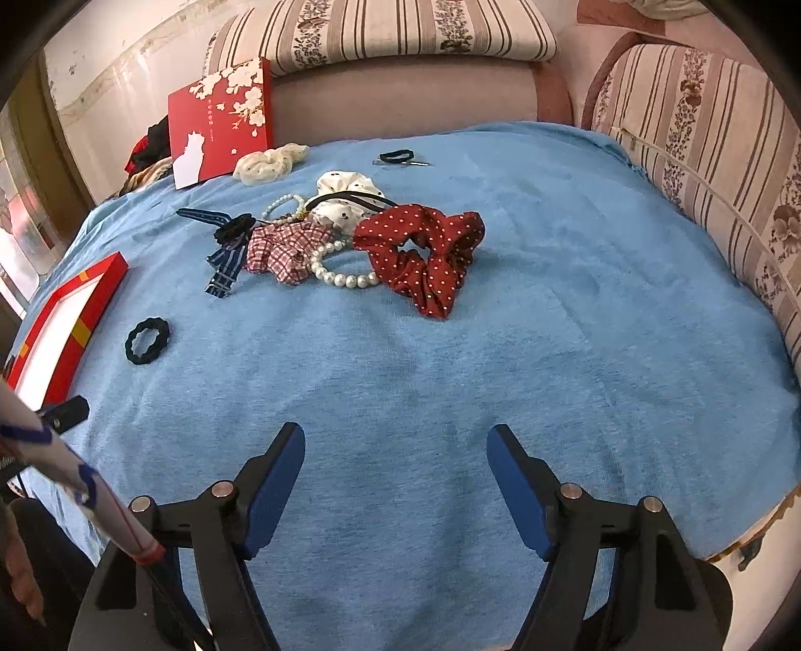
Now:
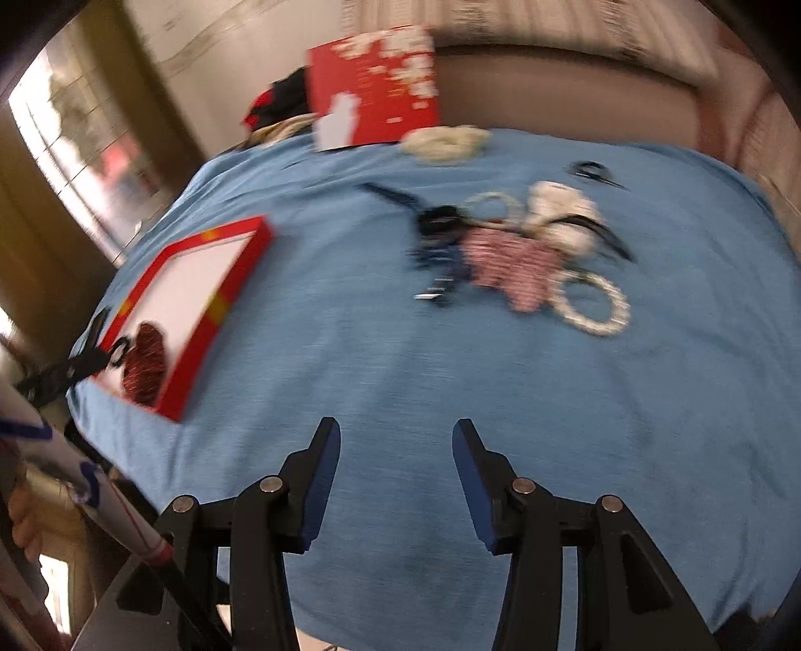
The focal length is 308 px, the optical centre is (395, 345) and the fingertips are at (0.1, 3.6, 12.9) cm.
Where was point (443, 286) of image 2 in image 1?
[215, 277]
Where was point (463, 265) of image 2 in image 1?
[245, 258]
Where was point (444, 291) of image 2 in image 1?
[215, 281]
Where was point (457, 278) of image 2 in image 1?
[239, 270]
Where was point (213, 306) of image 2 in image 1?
[78, 330]
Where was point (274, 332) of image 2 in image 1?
[117, 343]
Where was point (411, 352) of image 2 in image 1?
[197, 335]
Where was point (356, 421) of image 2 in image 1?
[153, 395]
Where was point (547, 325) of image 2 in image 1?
[311, 290]
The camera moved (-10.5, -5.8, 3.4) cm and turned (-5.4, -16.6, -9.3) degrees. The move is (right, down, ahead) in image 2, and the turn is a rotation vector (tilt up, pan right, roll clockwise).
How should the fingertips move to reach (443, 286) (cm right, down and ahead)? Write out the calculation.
In image 1: (215, 277)
Lens distortion: too large to triangulate
Estimated depth: about 23.0 cm
Right of the camera = (x - centre x) * depth / focal length = (443 - 395) * 23.0 / 308 = 3.6 cm
Down from the camera = (y - centre y) * depth / focal length = (286 - 345) * 23.0 / 308 = -4.4 cm
Offset = (right, down, depth) - fingertips = (3.6, -4.4, 23.0) - (0.1, 3.6, 12.9) = (3.5, -8.0, 10.1) cm
Between the fingers? no
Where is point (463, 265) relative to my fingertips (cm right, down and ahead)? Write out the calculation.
In image 1: (245, 258)
Lens distortion: too large to triangulate
Estimated depth: about 23.6 cm
Right of the camera: about 5.4 cm
Down from the camera: about -6.4 cm
Offset = (right, down, depth) - fingertips = (5.4, -6.4, 23.6) - (0.1, 3.6, 12.9) = (5.3, -10.0, 10.7) cm
Between the fingers? no
